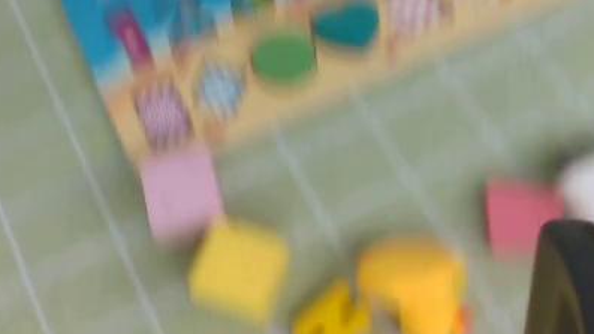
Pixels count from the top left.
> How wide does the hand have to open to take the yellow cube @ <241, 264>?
approx. 4.1 cm
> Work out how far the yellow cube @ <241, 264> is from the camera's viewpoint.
approx. 42.2 cm
